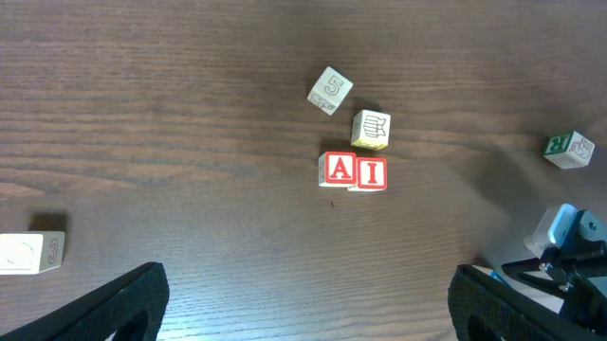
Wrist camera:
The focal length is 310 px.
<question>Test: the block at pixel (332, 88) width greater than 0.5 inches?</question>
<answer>yes</answer>
